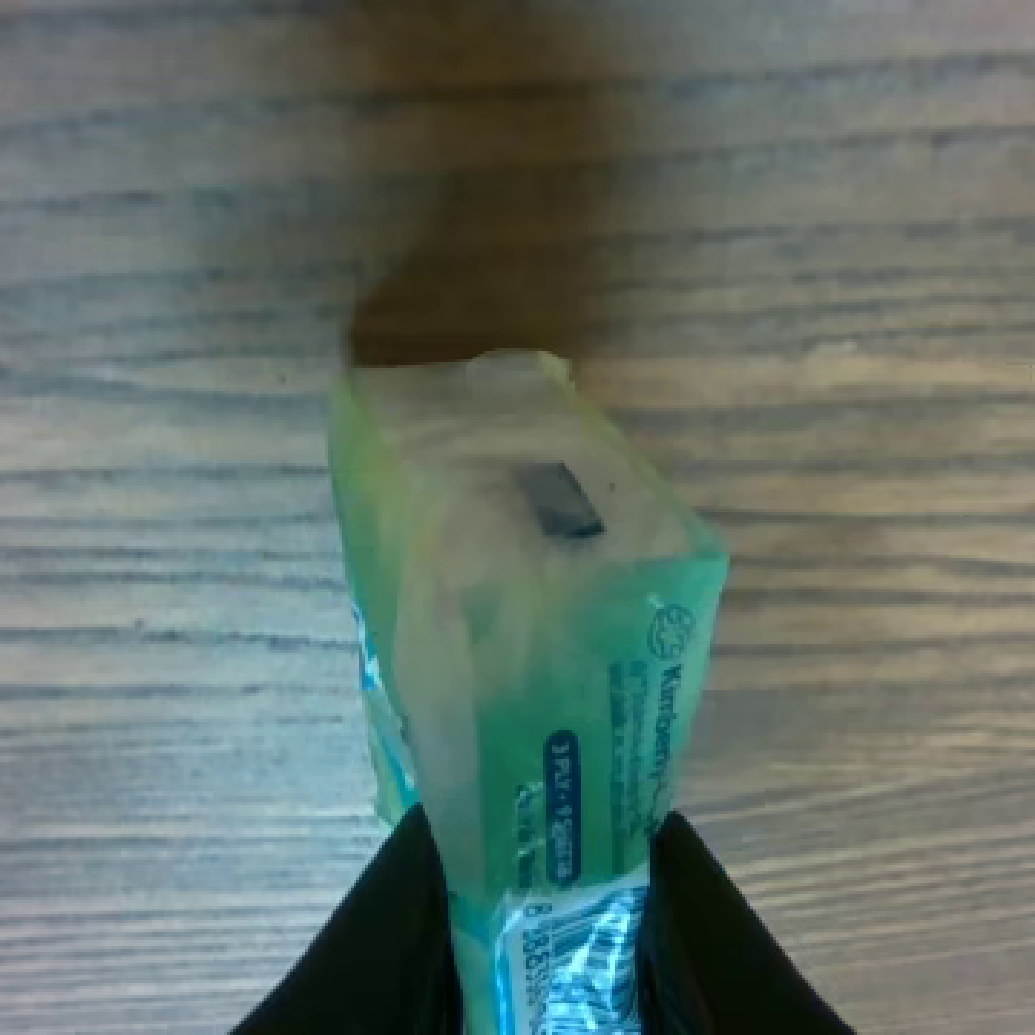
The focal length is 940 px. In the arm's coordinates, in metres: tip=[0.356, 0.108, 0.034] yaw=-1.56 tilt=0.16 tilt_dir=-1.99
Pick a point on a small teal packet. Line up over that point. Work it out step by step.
Small teal packet: pixel (533, 562)
Going straight down, the gripper lands at: (570, 855)
Offset right in the picture: about -0.004 m
Offset up in the picture: about 0.040 m
Picture right, in the arm's axes = (cos(yaw), sin(yaw)) = (cos(-1.56), sin(-1.56)) = (0.011, -1.000)
Picture up, in the arm's axes = (-sin(yaw), cos(yaw)) = (1.000, 0.011)
Move = offset right * picture right + offset up * picture up = -0.004 * (0.011, -1.000) + 0.040 * (1.000, 0.011) = (0.040, 0.004) m
New position = tip + move = (0.356, 0.108) + (0.040, 0.004) = (0.396, 0.112) m
Length of the move = sqrt(0.040^2 + 0.004^2) = 0.040 m
Lined up before moving (within 0.02 m)? 0.040 >= 0.02, so no
